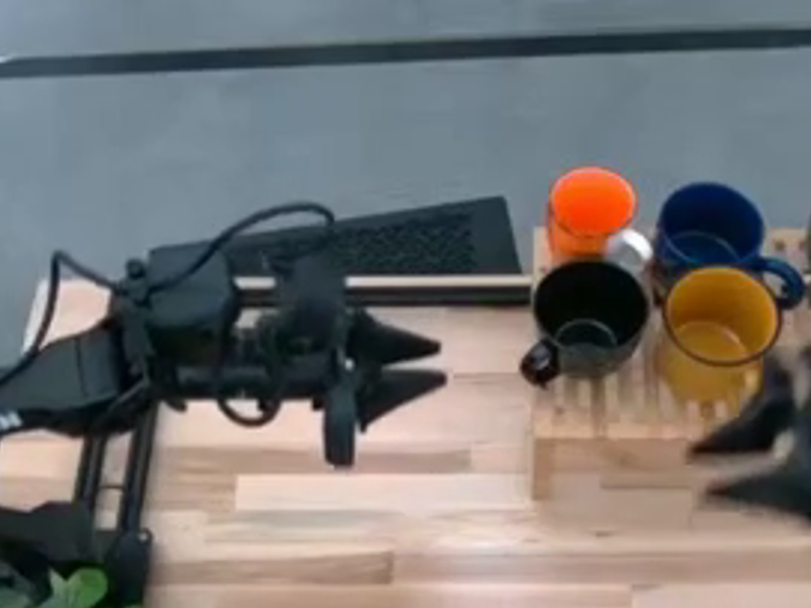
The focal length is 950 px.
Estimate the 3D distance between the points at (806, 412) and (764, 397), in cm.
3.3
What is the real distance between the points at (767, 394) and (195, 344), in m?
0.413
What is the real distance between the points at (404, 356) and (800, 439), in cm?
31.9
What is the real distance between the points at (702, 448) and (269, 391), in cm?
33.1
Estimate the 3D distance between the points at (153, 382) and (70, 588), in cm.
35.8
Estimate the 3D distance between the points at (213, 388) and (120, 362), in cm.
6.7
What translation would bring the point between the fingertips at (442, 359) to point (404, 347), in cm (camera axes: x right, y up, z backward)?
-3.2, 1.0, -0.9
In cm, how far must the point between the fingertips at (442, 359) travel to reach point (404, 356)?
3.6
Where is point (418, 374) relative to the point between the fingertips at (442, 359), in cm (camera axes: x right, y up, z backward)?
-1.7, -1.4, 3.0
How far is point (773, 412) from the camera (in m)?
0.720
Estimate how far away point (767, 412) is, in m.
0.715
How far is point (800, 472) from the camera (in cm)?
64.6
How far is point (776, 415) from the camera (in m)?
0.722
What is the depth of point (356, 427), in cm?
67.6
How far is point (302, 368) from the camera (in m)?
0.719
